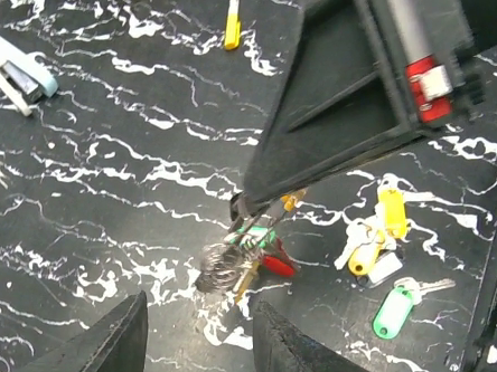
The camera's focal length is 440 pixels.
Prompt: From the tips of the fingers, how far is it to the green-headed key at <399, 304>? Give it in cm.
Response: 29.4 cm

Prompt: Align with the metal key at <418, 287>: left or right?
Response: right

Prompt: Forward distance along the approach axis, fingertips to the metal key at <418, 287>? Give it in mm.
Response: 146 mm

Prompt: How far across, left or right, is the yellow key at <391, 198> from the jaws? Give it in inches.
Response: 7.1 in right

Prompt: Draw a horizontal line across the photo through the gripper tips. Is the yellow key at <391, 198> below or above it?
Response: above

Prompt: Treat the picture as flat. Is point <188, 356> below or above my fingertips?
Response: below

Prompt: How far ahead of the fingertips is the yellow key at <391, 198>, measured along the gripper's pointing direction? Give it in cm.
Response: 22.3 cm

